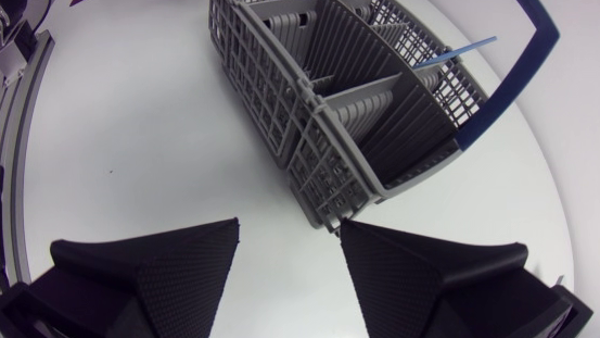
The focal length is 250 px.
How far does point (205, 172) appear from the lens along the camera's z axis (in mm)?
208

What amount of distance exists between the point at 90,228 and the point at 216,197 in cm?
13.2

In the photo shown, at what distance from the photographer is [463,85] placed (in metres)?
0.171

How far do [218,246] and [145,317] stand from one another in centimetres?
4.9

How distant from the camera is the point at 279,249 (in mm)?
196

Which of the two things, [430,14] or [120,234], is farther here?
[430,14]

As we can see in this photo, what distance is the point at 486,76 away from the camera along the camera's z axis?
15.47 inches

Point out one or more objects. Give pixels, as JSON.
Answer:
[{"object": "basket", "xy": [347, 97]}]

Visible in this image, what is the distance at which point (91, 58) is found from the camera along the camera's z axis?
0.756 feet

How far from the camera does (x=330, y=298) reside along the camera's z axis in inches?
7.36

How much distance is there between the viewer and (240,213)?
20.1 centimetres

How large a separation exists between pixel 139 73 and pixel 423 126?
0.999ft

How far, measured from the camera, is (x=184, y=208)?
7.56 inches

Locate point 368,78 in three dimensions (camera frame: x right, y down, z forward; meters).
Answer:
(0.057, -0.074, 0.189)

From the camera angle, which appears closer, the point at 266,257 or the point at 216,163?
the point at 266,257

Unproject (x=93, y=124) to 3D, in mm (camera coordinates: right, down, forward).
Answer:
(-228, -47, 199)

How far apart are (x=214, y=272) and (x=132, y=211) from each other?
0.146 meters

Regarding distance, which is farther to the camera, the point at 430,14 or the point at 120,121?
the point at 430,14
